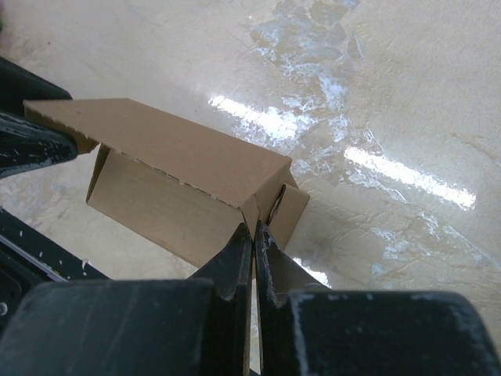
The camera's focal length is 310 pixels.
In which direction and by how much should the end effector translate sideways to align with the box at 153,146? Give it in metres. 0.043 metres left
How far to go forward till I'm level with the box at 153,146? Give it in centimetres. roughly 1.8 centimetres
